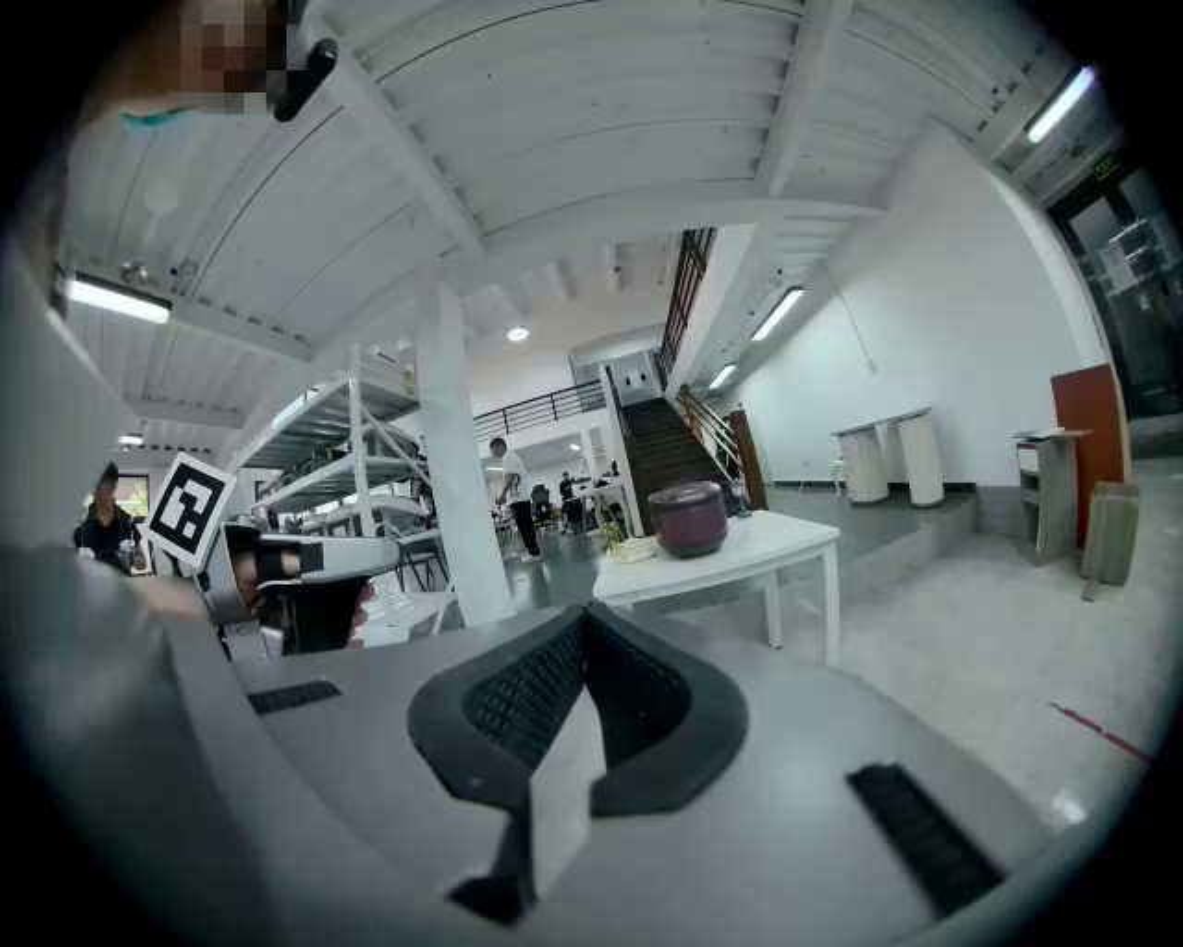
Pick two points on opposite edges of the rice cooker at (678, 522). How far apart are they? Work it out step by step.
Physical size: about 24.4 cm
Endpoints: (652, 527), (725, 513)
Apparent size = sqrt((725 - 652)^2 + (527 - 513)^2) = 74 px
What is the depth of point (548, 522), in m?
6.729
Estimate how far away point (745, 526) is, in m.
1.094
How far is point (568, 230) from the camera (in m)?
1.445
